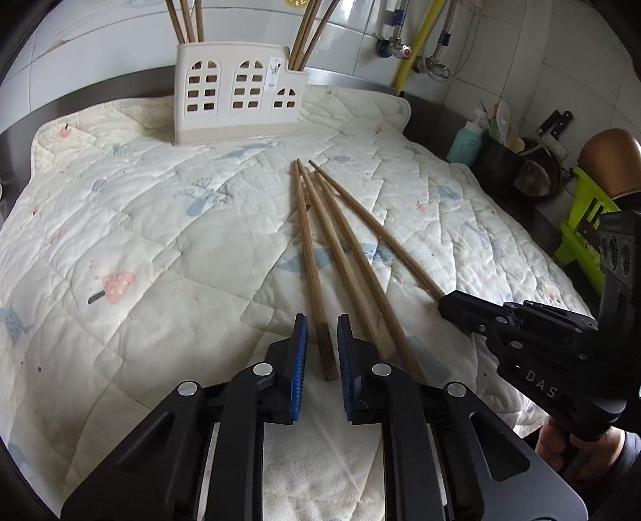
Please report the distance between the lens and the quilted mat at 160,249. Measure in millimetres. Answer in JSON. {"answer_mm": 143}
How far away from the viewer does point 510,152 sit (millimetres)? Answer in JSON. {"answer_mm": 376}
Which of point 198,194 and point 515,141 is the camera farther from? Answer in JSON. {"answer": "point 515,141"}
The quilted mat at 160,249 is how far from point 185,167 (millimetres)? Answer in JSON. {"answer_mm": 130}
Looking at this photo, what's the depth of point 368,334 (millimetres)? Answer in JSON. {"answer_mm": 133}
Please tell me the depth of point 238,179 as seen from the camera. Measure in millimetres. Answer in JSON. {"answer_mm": 223}
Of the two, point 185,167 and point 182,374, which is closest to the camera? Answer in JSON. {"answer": "point 182,374"}
